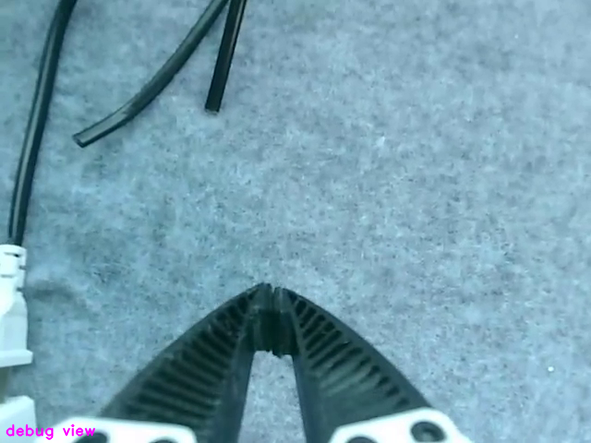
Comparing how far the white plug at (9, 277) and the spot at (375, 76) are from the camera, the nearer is the white plug at (9, 277).
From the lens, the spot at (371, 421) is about 77mm away.
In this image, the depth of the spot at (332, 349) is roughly 97mm.
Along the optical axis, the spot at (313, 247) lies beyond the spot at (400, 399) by 69mm.
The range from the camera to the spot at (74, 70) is 156mm.
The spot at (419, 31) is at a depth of 172mm.
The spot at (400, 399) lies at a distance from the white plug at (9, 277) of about 124mm.
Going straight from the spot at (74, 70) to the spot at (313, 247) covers 111mm.
